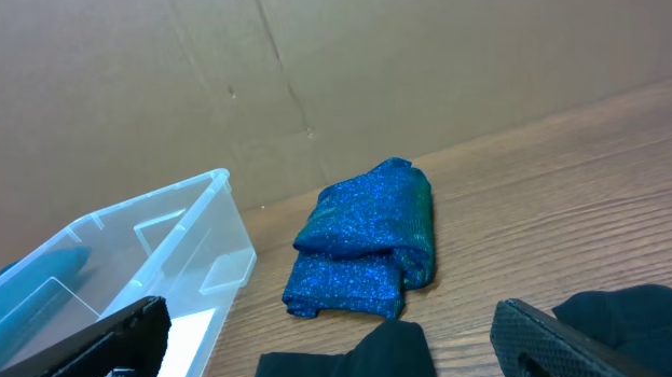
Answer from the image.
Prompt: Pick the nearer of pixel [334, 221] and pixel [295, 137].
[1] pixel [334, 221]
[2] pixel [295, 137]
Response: 1

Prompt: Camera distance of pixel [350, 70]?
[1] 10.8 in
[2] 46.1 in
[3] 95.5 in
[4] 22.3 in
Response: 4

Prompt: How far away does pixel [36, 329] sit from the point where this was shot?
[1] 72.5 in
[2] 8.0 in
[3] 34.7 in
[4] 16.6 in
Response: 4

